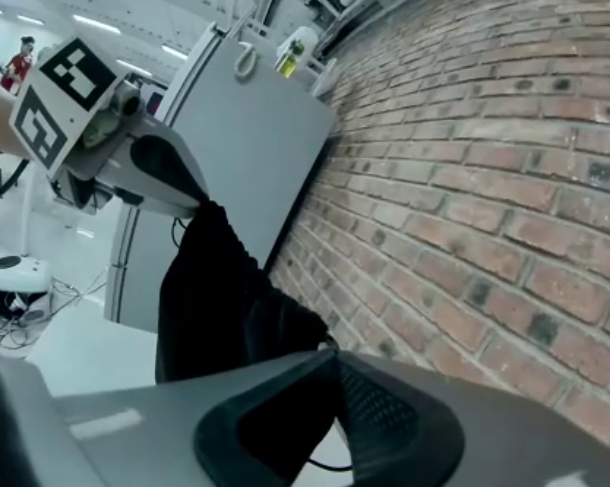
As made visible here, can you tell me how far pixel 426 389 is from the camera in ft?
0.205

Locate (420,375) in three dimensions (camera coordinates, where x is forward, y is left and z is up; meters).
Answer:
(0.075, -0.046, -0.055)

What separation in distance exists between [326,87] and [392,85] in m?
0.788

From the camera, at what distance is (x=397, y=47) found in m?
0.693

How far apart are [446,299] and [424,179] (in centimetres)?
25.8

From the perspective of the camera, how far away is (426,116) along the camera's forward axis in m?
0.459

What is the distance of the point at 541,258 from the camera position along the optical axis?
195 millimetres

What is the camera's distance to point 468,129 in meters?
0.345

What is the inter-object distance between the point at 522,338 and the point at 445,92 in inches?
22.21

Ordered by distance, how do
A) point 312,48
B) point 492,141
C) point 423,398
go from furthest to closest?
point 312,48 > point 492,141 > point 423,398

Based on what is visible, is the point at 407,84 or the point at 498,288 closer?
the point at 498,288

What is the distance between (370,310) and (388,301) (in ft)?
0.160

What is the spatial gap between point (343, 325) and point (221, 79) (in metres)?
0.788

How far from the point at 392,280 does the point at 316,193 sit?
0.523m

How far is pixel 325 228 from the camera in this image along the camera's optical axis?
0.709 meters

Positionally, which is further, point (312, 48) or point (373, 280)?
point (312, 48)

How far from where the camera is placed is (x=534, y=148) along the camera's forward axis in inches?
8.82

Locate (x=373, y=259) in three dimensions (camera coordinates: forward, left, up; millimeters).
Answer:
(482, -155, -37)

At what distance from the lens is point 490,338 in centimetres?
22.8

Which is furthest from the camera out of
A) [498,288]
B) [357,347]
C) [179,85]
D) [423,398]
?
[179,85]

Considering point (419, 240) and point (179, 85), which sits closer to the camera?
point (419, 240)

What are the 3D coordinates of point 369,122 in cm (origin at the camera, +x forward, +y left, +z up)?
(68.8, -21.4, 42.5)

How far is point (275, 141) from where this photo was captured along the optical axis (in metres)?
0.719
